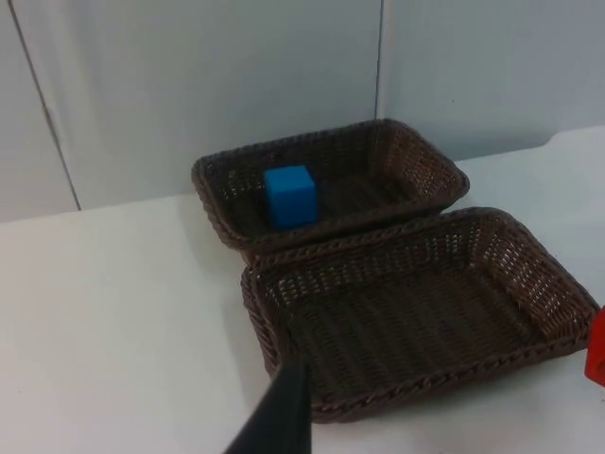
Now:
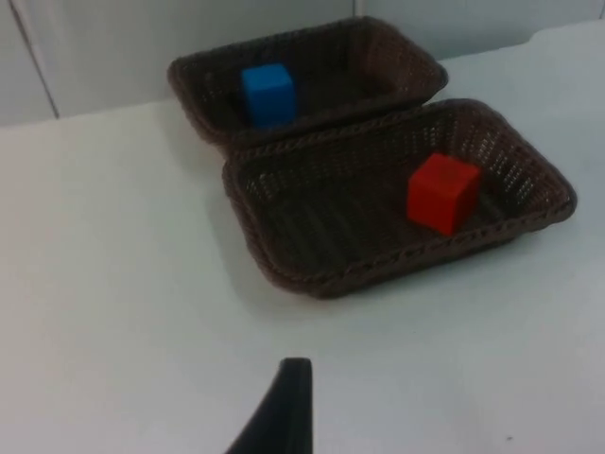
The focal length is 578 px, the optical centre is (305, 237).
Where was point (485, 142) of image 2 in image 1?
[508, 252]
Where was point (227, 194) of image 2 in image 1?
[245, 304]
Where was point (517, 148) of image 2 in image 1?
[542, 263]
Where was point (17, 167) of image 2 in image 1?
[36, 262]
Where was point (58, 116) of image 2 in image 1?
[80, 208]
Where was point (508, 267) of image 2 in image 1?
[536, 390]
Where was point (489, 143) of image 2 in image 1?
[512, 253]
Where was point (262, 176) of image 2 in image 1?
[281, 282]
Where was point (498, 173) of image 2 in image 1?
[523, 286]
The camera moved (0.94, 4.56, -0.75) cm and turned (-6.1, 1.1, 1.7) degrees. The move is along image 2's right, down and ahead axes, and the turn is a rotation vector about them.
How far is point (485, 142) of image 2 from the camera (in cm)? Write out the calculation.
In image 1: (508, 252)
Lens distortion: small
Without the rotation = (508, 252) rotated by (6.1, -1.1, -1.7) degrees = (496, 185)
Disparity in y = 185 - 142 = 43 px
Pixels from centre = 185 - 237 = -52 px
Depth = (focal length * move down - pixels from centre * move ahead) / disparity = (578 * 4.56 - (-52) * (-0.75)) / 43 = (2635.68 - 39) / 43 = 2596.68 / 43 = 60.4 cm
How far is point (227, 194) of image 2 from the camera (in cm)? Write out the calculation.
In image 1: (245, 304)
Lens distortion: small
Without the rotation = (245, 304) rotated by (6.1, -1.1, -1.7) degrees = (235, 244)
Disparity in y = 244 - 194 = 50 px
Pixels from centre = 244 - 237 = 7 px
Depth = (focal length * move down - pixels from centre * move ahead) / disparity = (578 * 4.56 - 7 * (-0.75)) / 50 = (2635.68 - (-5.25)) / 50 = 2640.93 / 50 = 52.8 cm
